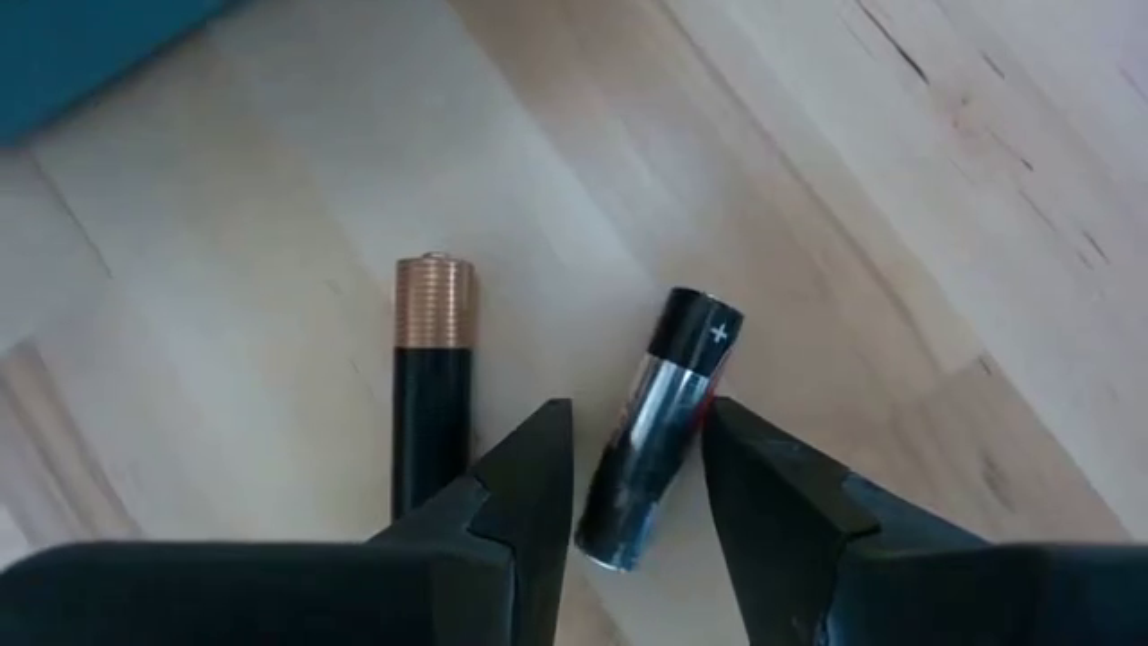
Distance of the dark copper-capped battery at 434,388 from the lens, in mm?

Roughly 101 millimeters.

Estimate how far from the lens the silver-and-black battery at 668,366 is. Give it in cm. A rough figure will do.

About 10 centimeters.

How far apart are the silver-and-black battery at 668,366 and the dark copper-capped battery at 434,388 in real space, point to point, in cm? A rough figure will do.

Best guess: 4 centimeters.

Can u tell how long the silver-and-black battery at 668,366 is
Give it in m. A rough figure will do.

I'd say 0.05 meters.

